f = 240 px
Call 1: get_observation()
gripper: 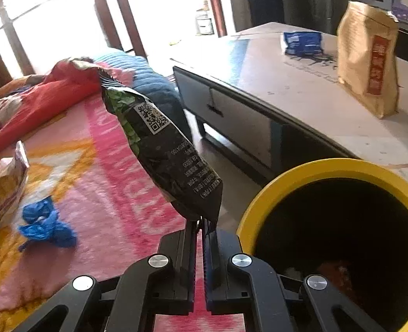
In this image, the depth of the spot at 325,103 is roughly 540 mm.
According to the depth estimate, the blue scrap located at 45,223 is 225 mm from the camera.
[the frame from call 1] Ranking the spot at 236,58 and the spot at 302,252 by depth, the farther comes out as the spot at 236,58.
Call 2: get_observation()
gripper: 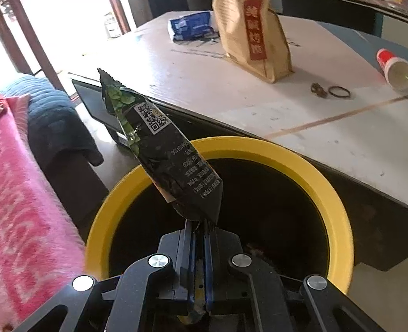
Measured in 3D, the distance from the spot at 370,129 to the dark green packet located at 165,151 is 437 mm.
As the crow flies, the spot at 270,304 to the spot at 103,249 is 226 mm.
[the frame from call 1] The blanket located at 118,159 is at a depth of 316 mm.
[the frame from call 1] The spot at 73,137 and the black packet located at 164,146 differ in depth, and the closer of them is the black packet located at 164,146.
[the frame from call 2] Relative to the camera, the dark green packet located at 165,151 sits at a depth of 88 mm.
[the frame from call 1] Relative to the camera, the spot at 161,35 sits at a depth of 2424 mm.
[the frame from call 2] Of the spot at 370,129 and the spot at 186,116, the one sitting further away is the spot at 186,116.
